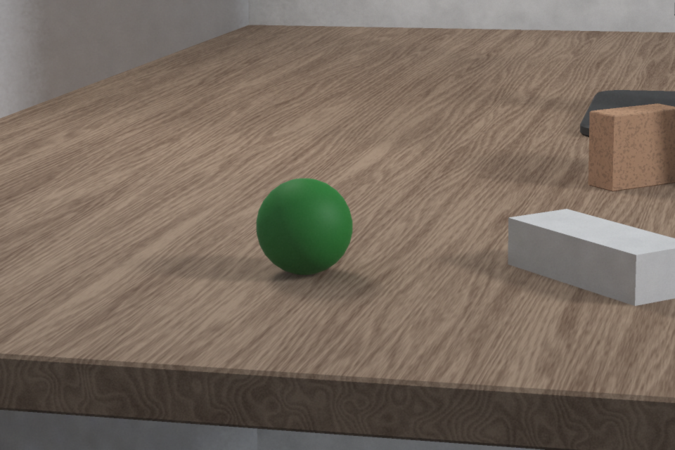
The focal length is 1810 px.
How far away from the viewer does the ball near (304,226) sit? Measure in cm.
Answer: 103.6 centimeters
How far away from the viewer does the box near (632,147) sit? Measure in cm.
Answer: 129.7 centimeters
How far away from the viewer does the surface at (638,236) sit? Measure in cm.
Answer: 102.9 centimeters
